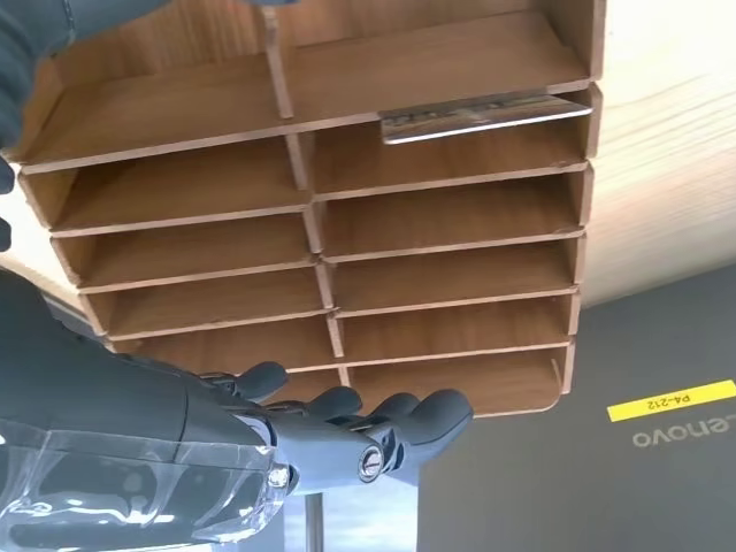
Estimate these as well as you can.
Input: Is point (559,87) located more distant from the camera compared to point (182,328)? Answer yes or no.
Output: no
Input: Could you figure out which of point (282,227) and point (178,140) is farther away? Reply in plain English.
Output: Point (282,227) is farther.
Input: Is the distance from the camera to point (178,185) smaller than the distance from the camera to point (653,392)? Answer yes or no.
Output: yes
